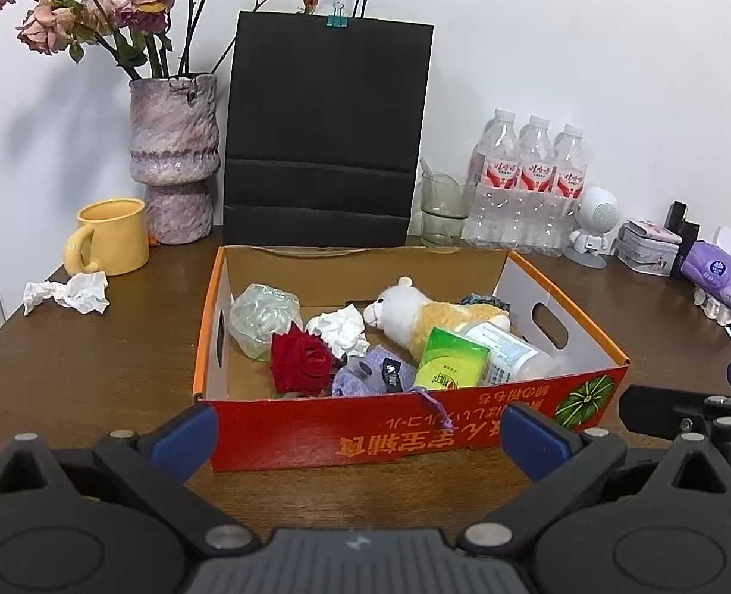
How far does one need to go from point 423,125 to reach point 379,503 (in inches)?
22.18

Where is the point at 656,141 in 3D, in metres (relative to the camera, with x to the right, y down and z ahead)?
(0.553, -0.295, 0.674)

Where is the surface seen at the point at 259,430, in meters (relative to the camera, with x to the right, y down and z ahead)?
(-0.066, 0.083, 0.262)

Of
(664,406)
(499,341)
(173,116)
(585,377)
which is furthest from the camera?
(173,116)

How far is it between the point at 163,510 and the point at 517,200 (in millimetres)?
693

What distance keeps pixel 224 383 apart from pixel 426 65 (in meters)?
0.438

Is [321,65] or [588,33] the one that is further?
[588,33]

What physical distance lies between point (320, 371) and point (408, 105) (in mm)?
368

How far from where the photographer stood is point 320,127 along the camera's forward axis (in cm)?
54.1

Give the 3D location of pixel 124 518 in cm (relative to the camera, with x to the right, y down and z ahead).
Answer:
(-3.8, 3.5, 5.7)

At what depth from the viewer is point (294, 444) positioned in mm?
274

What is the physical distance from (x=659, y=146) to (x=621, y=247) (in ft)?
0.712

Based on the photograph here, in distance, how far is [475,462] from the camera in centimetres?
31.1

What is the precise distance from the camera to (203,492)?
261 millimetres

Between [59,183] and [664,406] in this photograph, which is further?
[59,183]

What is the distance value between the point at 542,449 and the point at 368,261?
37.6 cm

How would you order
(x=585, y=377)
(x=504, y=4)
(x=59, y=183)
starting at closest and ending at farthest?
(x=585, y=377)
(x=504, y=4)
(x=59, y=183)

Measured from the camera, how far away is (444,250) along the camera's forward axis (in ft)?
1.604

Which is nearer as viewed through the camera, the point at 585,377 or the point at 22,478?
the point at 22,478

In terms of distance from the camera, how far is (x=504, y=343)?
33.7 centimetres

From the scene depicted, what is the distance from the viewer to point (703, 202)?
2.419 feet

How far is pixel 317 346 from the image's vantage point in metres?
0.347

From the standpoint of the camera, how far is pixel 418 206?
0.700 meters
